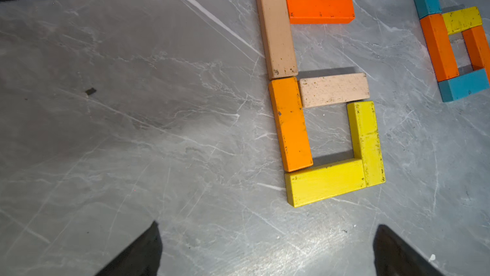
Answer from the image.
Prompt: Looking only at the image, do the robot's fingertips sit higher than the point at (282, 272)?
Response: Yes.

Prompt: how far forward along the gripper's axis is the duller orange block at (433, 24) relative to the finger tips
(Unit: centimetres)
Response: Still 26.8 centimetres.

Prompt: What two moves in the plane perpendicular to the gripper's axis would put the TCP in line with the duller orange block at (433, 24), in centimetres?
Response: The gripper should go 23.3 centimetres right and 5.5 centimetres up.

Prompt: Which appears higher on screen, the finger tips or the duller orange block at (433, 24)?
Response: The duller orange block at (433, 24) is higher in the photo.

